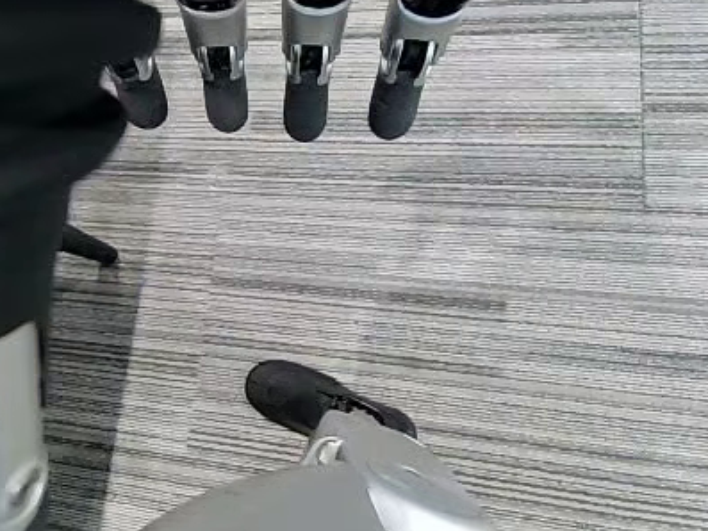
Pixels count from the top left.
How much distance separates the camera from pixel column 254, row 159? 676mm.
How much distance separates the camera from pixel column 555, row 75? 660mm.
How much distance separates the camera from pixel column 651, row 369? 588mm.
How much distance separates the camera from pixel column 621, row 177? 630mm.
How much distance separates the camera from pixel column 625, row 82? 652mm.
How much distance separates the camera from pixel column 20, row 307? 63mm.
